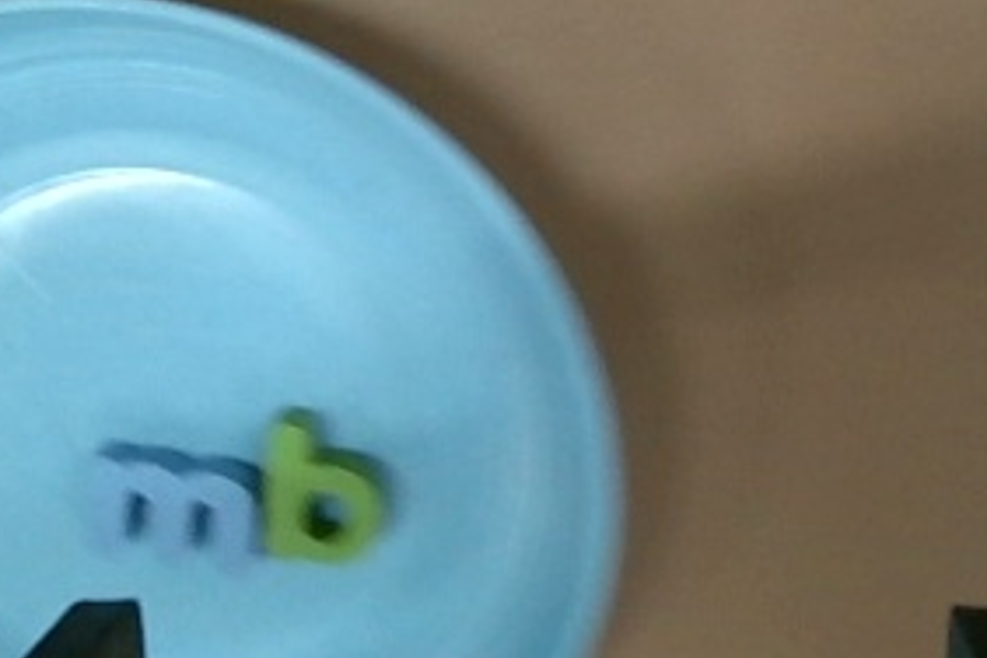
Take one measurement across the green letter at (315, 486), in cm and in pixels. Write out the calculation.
Real size ≈ 2.5 cm
Endpoints: (264, 486), (379, 486)
Apparent size = 379 − 264 = 115 px
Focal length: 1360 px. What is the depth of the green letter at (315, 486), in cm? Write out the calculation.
Distance = focal length × real size ÷ apparent size = 1360 × 2.5 ÷ 115 = 29.6 cm
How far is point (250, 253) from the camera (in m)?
0.28
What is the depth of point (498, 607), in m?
0.29
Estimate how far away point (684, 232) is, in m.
0.28
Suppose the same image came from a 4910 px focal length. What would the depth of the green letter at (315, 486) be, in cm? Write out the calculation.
Distance = focal length × real size ÷ apparent size = 4910 × 2.5 ÷ 115 = 106.7 cm
